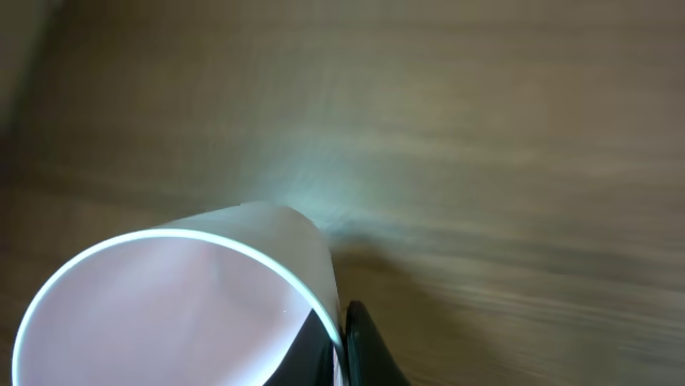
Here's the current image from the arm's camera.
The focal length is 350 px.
[request] How far would I have to move to get from the surface at (386, 103) to the surface at (28, 129) in a straight line?
A: 8.0 inches
B: 12.2 inches
C: 18.7 inches
[reply] B
[request] The surface at (386, 103) — depth?
A: 13.4 inches
B: 9.0 inches
C: 6.0 inches
D: 19.9 inches
[reply] B
[request] From where this photo was taken, how far away is the surface at (401, 67)?
A: 92.5 inches
B: 42.7 inches
C: 9.1 inches
D: 19.7 inches
[reply] C
